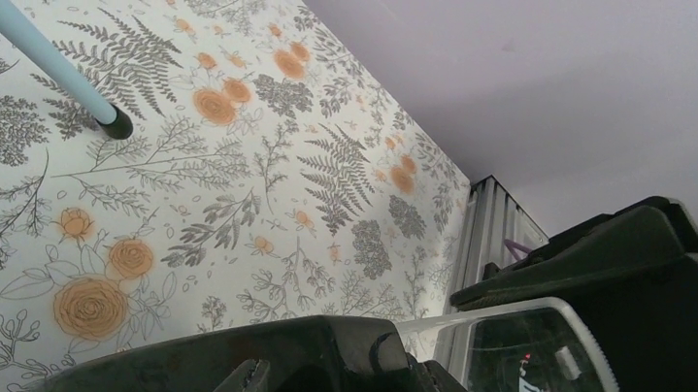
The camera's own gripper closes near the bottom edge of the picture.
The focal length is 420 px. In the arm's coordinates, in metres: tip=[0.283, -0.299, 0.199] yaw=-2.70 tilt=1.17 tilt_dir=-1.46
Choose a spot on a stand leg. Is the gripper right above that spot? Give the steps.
Stand leg: at (30, 36)
Going straight down, the gripper lands at: (341, 383)
Offset right in the picture ≈ -0.112 m
Offset up in the picture ≈ 0.161 m
Picture right, in the arm's axes = (cos(yaw), sin(yaw)) = (cos(-2.70), sin(-2.70)) = (-0.904, -0.427)
Picture up, in the arm's axes = (-sin(yaw), cos(yaw)) = (0.427, -0.904)
Move = offset right × picture right + offset up × picture up = -0.112 × (-0.904, -0.427) + 0.161 × (0.427, -0.904) = (0.170, -0.098) m
Target = tip + move = (0.283, -0.299) + (0.170, -0.098) = (0.453, -0.397) m
Length of the move = √(0.170² + (-0.098)²) = 0.196 m
Lined up (within 0.02 m)? 0.196 ≥ 0.02, so no
